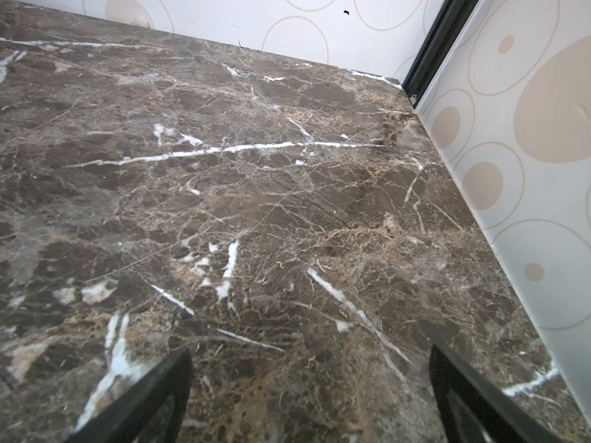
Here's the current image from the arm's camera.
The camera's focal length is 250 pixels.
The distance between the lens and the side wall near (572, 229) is 211 mm.
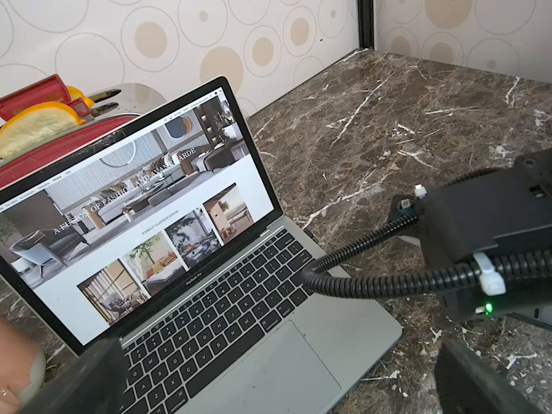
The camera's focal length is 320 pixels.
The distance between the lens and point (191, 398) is 343 mm.
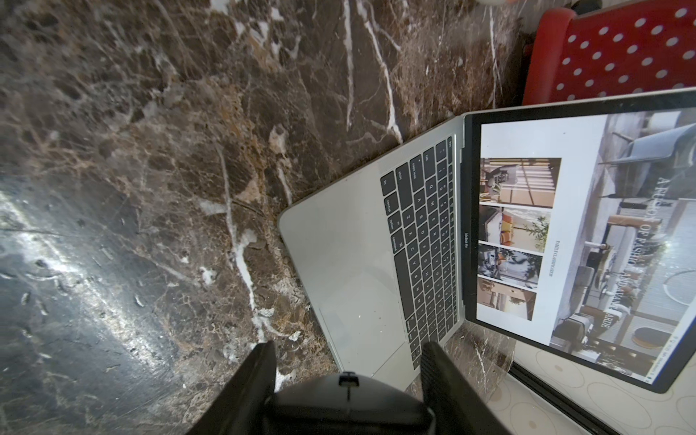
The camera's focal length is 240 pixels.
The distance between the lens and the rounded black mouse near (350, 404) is 69 mm.
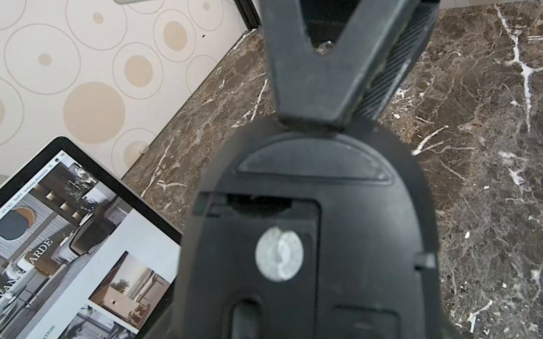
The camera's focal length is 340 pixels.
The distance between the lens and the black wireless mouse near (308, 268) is 69 mm.
